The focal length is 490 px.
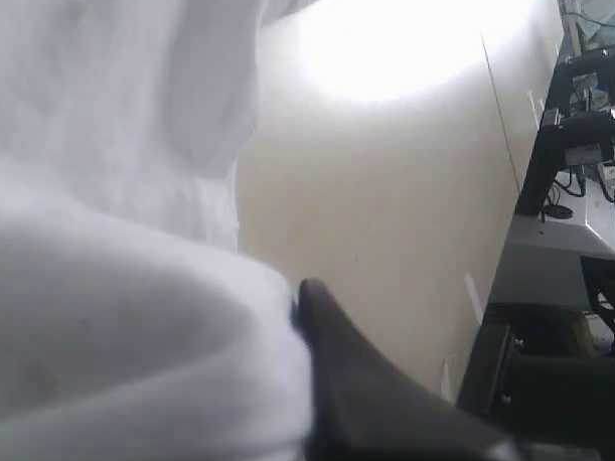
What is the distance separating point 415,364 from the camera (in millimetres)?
325

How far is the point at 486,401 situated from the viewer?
38.9 centimetres

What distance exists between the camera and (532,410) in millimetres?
401

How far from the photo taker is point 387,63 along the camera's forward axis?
0.349 metres

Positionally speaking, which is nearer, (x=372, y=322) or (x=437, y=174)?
(x=372, y=322)

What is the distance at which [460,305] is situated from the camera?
40.1cm

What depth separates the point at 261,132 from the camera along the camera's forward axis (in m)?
0.227

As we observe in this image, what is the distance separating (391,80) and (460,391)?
0.238 metres

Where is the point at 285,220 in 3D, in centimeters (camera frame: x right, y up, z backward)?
(-1.0, 0.5, -23.4)

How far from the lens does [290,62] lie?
9.94 inches

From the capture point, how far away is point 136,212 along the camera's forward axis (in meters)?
0.170

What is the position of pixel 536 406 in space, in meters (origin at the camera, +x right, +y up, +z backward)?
(0.180, -0.137, -0.402)

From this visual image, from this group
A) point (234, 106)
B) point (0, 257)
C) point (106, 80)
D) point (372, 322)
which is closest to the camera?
point (0, 257)

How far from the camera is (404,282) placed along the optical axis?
12.80 inches

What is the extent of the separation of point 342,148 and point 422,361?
153mm

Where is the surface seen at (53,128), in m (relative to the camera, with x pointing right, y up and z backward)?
(-0.077, 0.031, -0.150)

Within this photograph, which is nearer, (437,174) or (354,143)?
(354,143)

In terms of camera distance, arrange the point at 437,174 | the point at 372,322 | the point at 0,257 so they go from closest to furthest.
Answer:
1. the point at 0,257
2. the point at 372,322
3. the point at 437,174

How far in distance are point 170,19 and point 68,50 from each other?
4.9cm

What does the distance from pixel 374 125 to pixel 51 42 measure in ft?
0.686

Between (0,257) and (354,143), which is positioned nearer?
(0,257)

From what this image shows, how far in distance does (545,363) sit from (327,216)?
0.273 metres

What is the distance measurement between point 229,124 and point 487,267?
337 mm
